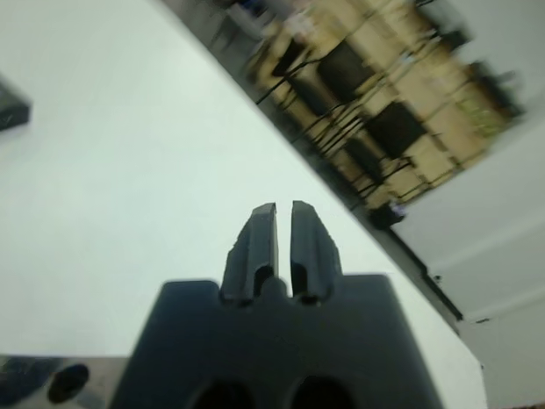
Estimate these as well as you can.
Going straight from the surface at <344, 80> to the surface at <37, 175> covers 2.7 m.
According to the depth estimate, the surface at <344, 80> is 2.5 m from the camera.
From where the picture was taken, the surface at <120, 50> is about 0.4 m away.
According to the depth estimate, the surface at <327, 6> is 2.8 m from the camera.
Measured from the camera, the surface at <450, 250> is 2.4 m away.
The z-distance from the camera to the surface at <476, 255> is 2.3 m.
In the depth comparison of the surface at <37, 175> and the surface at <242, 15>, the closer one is the surface at <37, 175>.
